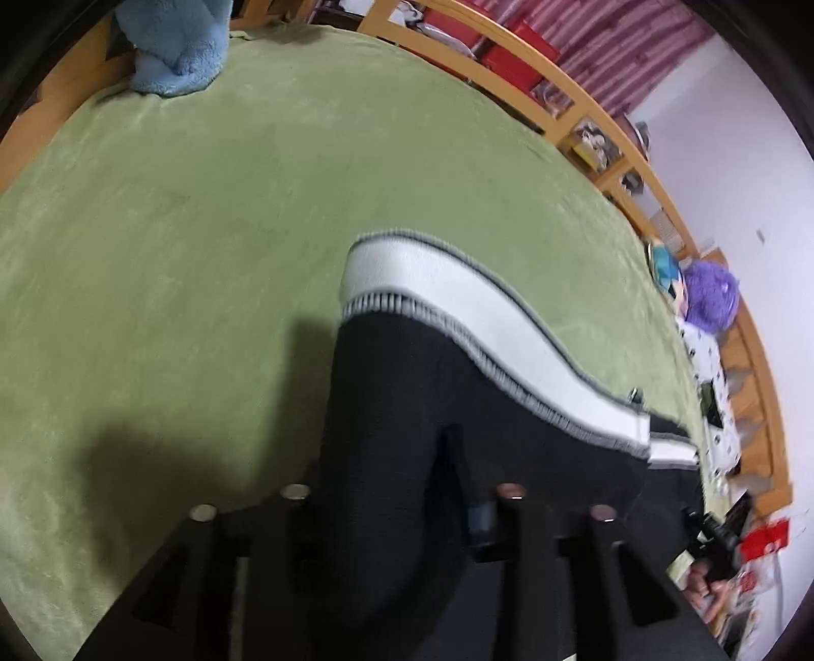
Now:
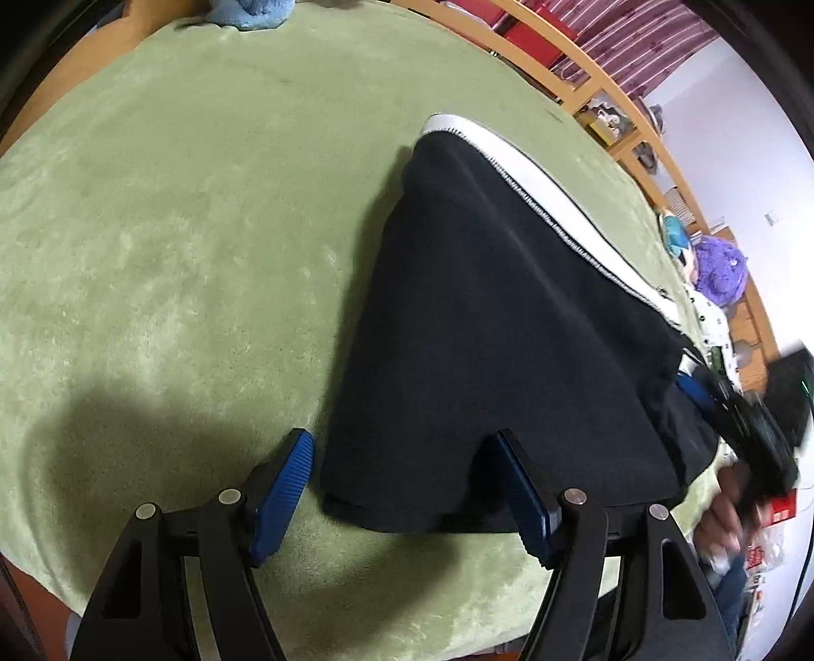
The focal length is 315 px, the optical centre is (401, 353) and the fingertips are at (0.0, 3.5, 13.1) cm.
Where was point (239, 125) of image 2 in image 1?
[111, 307]
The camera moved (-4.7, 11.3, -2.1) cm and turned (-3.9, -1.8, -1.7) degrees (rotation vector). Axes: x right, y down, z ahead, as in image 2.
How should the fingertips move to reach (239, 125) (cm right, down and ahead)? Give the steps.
Same point in image 1: (111, 307)
Lens distortion: too large to triangulate
Depth by eye ≈ 14.0 cm
Right of the camera ≈ -10.2 cm
Down from the camera ≈ -14.4 cm
Offset = (right, down, depth) − fingertips = (-10.2, -14.4, 14.0) − (0.0, 3.5, 13.1) = (-10.2, -17.9, 0.9) cm
Is that point where the fingertips would close? no
